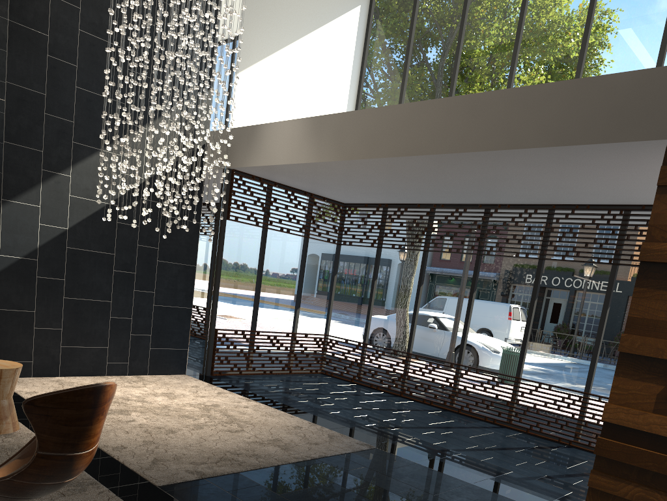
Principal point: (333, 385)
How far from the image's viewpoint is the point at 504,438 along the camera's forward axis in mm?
6632

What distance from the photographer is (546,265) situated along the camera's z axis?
6897 mm

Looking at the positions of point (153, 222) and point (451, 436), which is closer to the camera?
point (451, 436)

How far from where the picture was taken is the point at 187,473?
4.05 meters

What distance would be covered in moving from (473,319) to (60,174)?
5255mm

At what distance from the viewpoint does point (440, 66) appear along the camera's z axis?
25.7 ft

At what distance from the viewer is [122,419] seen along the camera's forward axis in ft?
16.9

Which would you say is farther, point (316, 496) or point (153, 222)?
point (153, 222)

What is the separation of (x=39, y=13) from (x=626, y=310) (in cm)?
687

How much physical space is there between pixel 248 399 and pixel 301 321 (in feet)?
8.73

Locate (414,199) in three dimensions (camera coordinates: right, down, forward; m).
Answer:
(1.13, -2.58, 7.81)

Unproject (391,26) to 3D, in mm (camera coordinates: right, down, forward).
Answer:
(870, -5353, 8383)

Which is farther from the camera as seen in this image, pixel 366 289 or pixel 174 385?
pixel 366 289

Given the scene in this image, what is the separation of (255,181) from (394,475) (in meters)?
4.96

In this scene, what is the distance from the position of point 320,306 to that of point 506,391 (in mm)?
3447

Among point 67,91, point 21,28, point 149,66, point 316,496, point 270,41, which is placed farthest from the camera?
point 270,41

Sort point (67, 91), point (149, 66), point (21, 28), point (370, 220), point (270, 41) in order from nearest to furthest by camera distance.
point (21, 28)
point (67, 91)
point (149, 66)
point (270, 41)
point (370, 220)

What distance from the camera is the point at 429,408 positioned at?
308 inches

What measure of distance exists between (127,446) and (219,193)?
4296 mm

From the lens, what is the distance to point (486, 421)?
7431mm

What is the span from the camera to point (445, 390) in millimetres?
7929

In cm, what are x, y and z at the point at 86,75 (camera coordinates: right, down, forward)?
(-264, -331, 601)

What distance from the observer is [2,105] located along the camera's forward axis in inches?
218
